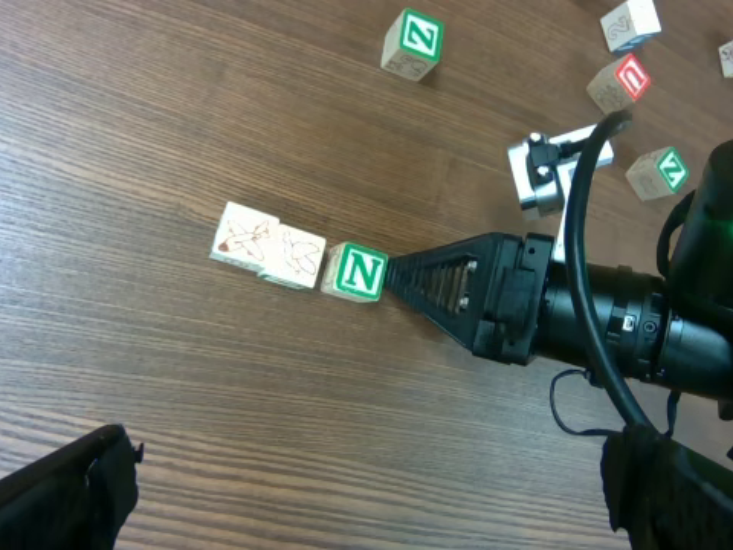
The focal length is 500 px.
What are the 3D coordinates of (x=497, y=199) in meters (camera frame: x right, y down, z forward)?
(0.098, -0.057, 0.370)

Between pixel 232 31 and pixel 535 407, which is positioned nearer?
pixel 232 31

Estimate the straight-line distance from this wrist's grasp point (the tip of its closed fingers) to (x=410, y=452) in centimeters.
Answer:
25.2

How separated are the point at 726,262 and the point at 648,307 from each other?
0.146 feet

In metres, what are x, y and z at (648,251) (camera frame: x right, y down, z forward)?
(0.244, -0.020, 0.421)

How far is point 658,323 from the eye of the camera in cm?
23.1

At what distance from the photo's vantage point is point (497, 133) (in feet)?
1.230

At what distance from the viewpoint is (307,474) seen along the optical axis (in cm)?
30.6

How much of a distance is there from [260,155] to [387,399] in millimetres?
177

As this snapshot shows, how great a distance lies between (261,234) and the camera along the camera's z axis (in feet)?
0.913

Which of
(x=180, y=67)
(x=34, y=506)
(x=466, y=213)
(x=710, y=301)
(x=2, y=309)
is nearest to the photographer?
(x=34, y=506)

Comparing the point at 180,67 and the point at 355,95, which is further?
the point at 355,95

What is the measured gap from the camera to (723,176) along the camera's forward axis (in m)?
0.183

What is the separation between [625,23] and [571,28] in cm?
4.3

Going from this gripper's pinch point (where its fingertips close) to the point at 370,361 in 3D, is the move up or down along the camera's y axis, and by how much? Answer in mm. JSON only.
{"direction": "down", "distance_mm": 22}

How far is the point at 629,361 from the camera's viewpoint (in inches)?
9.41

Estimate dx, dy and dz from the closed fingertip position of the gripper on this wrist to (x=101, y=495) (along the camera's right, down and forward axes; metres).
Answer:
(-0.047, 0.004, -0.010)

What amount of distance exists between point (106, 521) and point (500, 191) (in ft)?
1.108

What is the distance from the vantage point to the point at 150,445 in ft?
0.908

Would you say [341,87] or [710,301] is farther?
[341,87]

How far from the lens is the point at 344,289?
0.294 meters

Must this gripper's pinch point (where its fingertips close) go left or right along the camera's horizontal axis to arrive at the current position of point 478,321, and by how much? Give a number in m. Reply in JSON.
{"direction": "right", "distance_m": 0.057}

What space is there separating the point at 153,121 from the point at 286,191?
0.086 m

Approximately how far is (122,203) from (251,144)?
0.082m

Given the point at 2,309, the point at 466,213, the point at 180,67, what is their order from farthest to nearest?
1. the point at 466,213
2. the point at 180,67
3. the point at 2,309

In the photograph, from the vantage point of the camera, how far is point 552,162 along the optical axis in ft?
0.862

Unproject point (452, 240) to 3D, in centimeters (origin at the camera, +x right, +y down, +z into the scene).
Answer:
(6.2, -2.5, 35.4)
